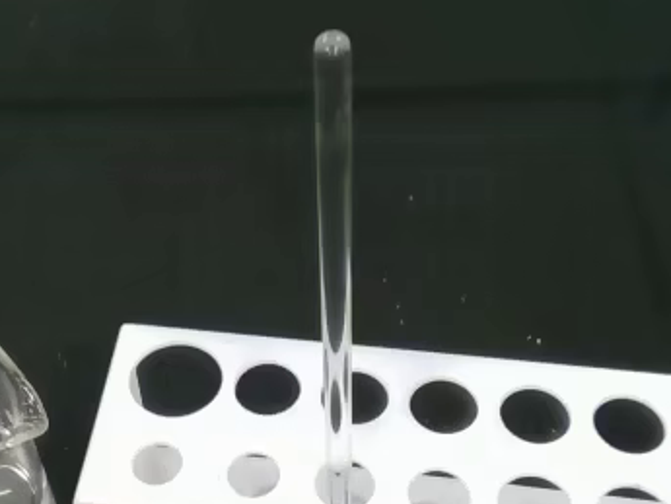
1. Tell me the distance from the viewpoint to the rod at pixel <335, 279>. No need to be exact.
The depth is 303mm.
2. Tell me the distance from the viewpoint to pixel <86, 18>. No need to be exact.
The depth is 643mm.
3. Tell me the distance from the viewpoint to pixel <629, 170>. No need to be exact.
The depth is 574mm.
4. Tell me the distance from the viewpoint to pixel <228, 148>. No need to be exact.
The depth is 579mm.
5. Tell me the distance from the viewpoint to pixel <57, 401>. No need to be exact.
The depth is 483mm.
